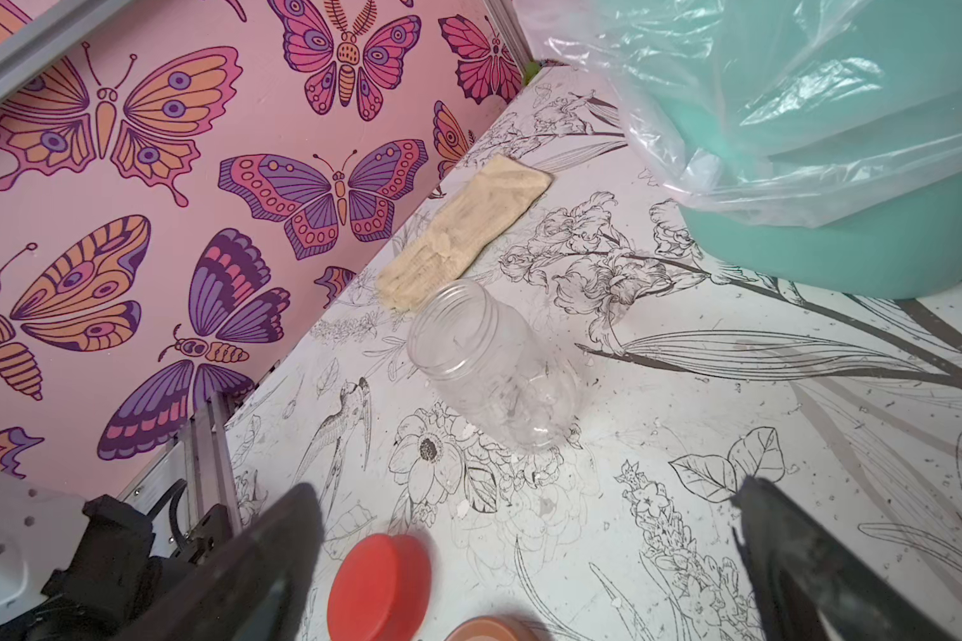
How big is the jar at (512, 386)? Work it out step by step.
Real size ≈ 13.4 cm
Edges: (428, 303), (563, 437)
Apparent size = √((563 - 428)² + (437 - 303)²) = 190 px
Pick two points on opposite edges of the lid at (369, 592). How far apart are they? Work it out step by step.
Real size ≈ 7.2 cm
Edges: (330, 592), (428, 592)
Apparent size = 428 - 330 = 98 px
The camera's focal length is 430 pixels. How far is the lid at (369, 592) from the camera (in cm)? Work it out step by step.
Depth = focal length × real size / apparent size = 430 × 7.2 / 98 = 31.6 cm
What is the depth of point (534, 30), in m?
0.186
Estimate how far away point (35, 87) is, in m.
0.452
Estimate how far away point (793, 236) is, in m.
0.254
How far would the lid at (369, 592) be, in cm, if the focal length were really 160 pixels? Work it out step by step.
Depth = focal length × real size / apparent size = 160 × 7.2 / 98 = 11.8 cm
